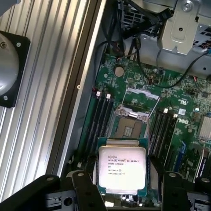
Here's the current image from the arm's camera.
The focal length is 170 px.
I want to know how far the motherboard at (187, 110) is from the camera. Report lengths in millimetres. 346 mm
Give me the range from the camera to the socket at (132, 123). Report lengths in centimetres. 34.7 cm
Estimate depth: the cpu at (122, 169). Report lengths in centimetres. 14.0 cm
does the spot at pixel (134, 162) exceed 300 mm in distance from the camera no
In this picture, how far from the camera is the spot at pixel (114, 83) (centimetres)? 35.3 cm
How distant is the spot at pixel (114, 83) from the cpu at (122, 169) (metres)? 0.234 m
